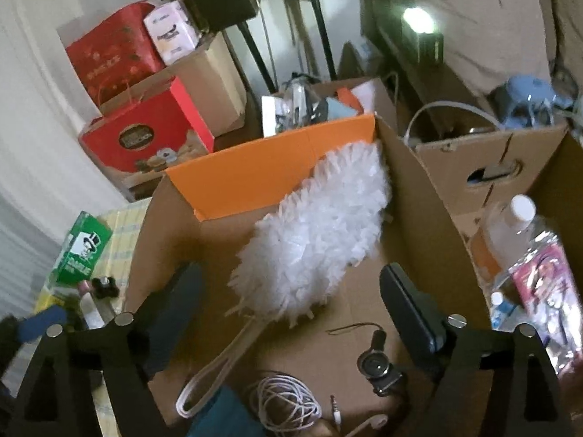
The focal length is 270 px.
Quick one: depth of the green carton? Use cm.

32.2cm

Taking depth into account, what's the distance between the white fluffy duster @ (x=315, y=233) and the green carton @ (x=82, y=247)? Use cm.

36.4cm

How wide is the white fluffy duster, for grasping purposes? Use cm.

8.2cm

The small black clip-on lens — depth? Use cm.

17.7cm

